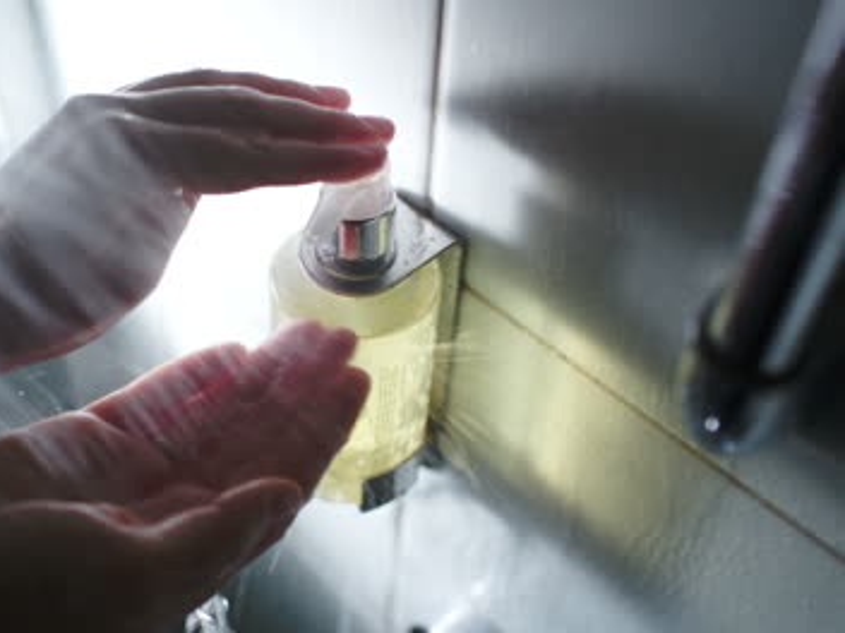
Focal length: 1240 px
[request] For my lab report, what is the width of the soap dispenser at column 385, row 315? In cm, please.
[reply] 7.7 centimeters
